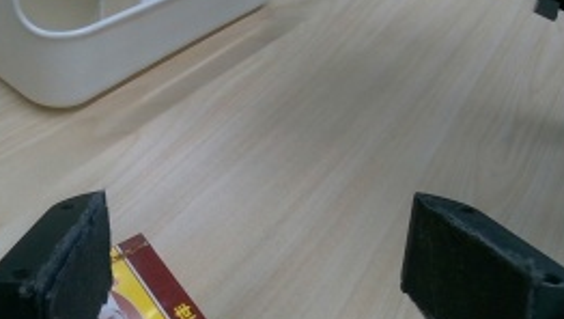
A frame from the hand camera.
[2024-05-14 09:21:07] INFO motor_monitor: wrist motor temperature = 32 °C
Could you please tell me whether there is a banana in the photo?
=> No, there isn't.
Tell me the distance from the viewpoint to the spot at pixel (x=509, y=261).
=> 3.0 inches.
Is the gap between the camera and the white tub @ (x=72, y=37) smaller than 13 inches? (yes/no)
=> Yes.
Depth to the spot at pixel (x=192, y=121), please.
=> 10.0 inches.
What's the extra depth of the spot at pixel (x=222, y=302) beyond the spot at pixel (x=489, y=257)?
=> 4.2 inches.
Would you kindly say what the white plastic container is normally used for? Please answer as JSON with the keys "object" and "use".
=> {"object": "white plastic container", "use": "holding or storing small items"}
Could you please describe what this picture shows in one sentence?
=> A close view of a light wood-grain surface with part of a white plastic container at the top left, a red and yellow packet at the bottom left, and two dark gripper fingers at the lower edges.
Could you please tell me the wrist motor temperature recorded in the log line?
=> 32 °C
